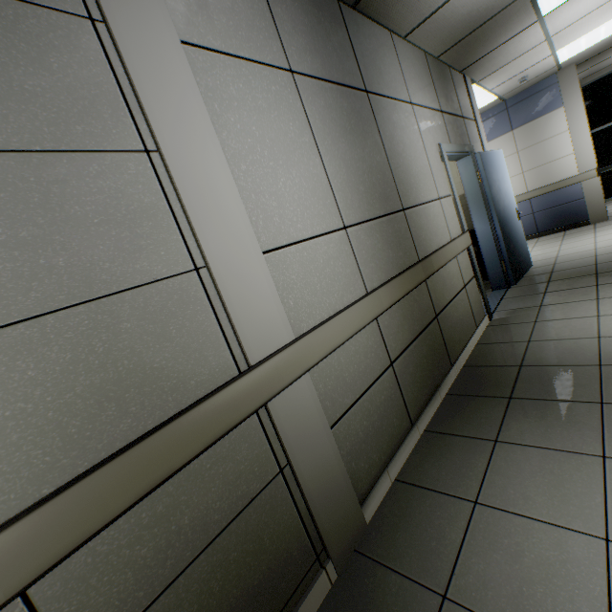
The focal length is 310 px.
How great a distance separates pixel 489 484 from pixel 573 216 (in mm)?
7972

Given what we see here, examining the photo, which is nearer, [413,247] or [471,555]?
[471,555]

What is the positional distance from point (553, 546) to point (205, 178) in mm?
2171

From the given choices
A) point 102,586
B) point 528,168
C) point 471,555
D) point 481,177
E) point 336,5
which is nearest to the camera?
point 102,586

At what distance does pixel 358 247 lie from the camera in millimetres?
2102

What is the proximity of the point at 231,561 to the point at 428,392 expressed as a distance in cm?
185

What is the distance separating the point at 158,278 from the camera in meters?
1.15

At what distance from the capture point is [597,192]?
661 cm

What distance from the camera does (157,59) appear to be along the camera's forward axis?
126 centimetres

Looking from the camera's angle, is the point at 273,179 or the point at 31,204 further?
the point at 273,179

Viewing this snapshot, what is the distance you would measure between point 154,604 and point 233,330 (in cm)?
94

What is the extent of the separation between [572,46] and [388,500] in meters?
7.73

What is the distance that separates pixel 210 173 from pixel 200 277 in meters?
0.47

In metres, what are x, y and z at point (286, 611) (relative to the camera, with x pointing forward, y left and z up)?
(1.31, 0.08, -1.31)

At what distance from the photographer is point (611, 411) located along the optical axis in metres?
1.86

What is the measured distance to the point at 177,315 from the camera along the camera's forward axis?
46.5 inches

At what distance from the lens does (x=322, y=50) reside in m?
2.16

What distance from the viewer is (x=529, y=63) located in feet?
17.4

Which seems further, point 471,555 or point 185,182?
point 471,555

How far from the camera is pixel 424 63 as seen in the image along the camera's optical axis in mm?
3604

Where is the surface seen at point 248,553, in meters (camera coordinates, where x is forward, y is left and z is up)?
(1.23, 0.23, -1.00)

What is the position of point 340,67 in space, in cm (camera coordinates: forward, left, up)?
(230, -26, 179)

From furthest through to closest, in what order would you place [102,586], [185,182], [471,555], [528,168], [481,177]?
[528,168] > [481,177] > [471,555] > [185,182] > [102,586]
